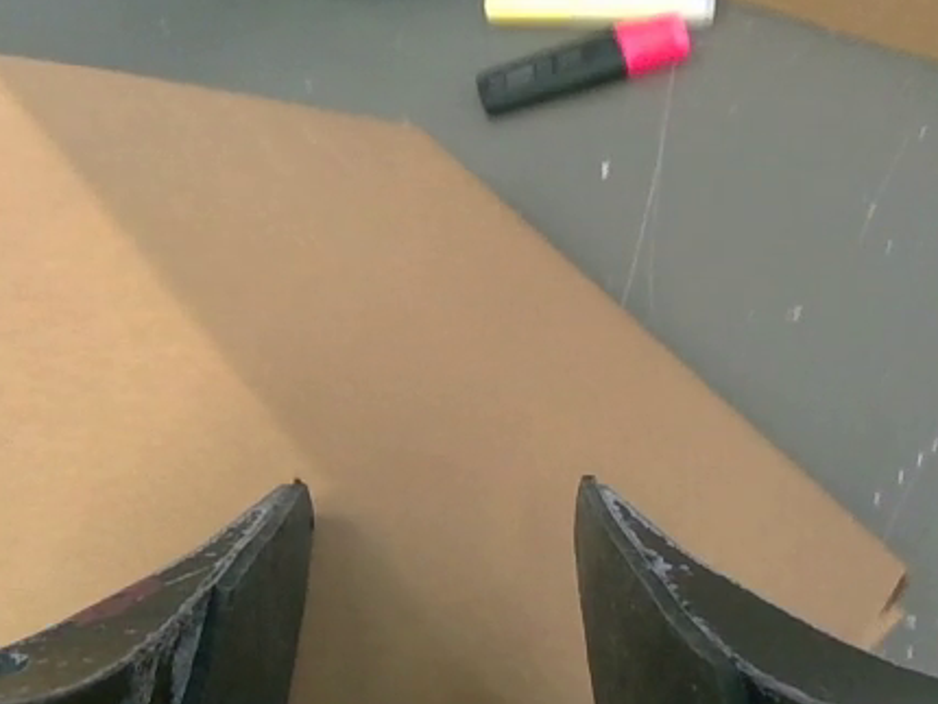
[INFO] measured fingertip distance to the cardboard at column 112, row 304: 8.5 centimeters
